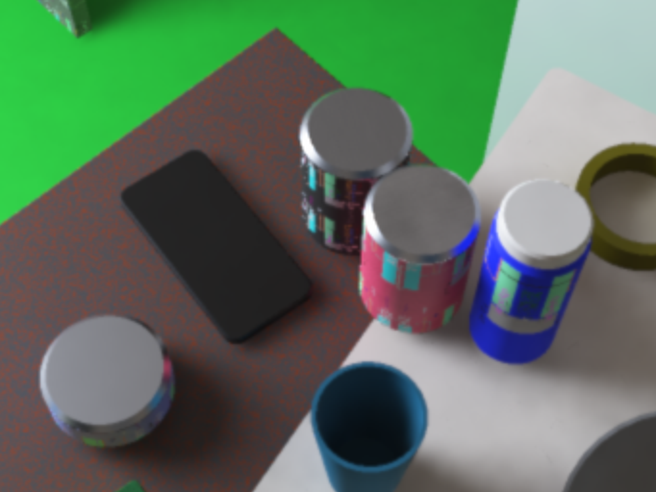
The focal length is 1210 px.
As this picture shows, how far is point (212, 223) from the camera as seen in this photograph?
87.7 centimetres

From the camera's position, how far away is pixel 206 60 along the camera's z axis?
2134 millimetres

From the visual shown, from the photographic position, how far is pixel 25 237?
880 mm

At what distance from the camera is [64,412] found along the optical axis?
2.548ft

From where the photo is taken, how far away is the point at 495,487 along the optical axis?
79.0 centimetres

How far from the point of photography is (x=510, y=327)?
0.780 meters

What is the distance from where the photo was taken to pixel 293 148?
0.919m

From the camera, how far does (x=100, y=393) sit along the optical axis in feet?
2.570

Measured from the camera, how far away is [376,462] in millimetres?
793
